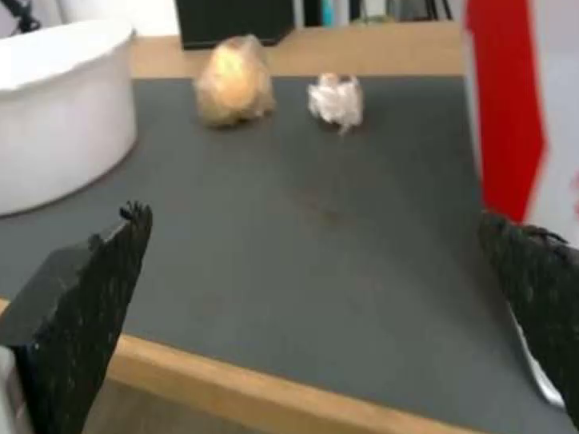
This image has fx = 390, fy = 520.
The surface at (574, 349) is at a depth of 3 inches.
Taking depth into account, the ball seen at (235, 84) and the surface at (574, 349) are 15 inches apart.
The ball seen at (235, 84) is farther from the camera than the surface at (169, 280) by 6 inches.
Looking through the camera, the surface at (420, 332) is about 9 inches away.
